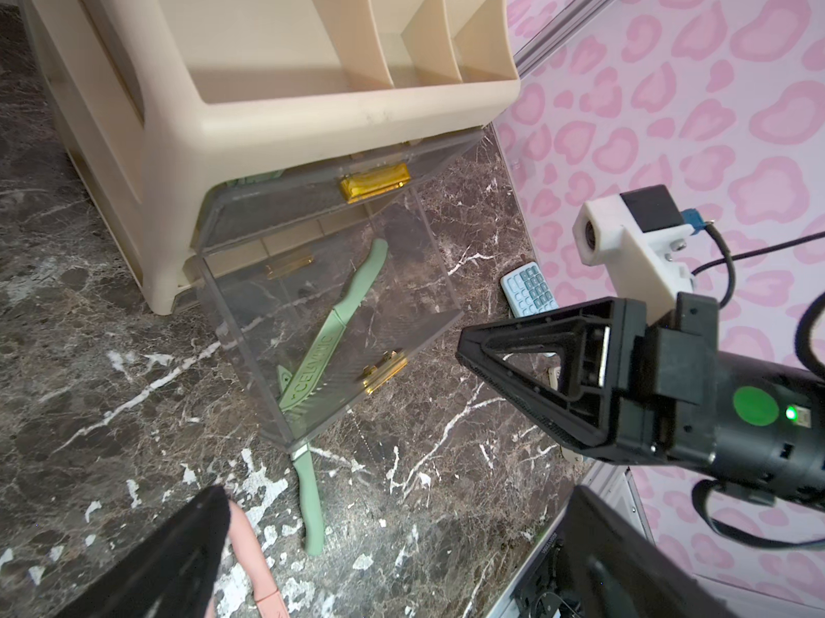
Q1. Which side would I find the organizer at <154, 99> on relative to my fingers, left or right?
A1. left

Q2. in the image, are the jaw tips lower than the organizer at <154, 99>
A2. Yes.

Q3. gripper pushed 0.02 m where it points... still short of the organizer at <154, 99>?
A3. Yes.

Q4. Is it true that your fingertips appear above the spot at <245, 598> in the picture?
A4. Yes.

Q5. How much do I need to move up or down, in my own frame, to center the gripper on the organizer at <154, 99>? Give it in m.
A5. 0.093 up

